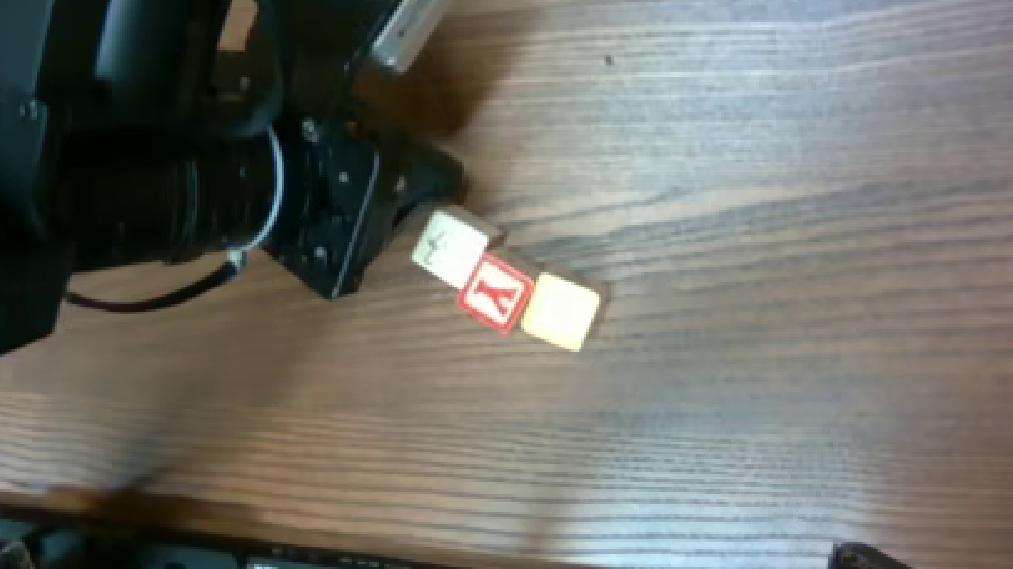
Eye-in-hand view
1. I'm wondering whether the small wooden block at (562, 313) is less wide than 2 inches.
yes
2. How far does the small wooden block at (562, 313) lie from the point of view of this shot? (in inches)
Roughly 15 inches.
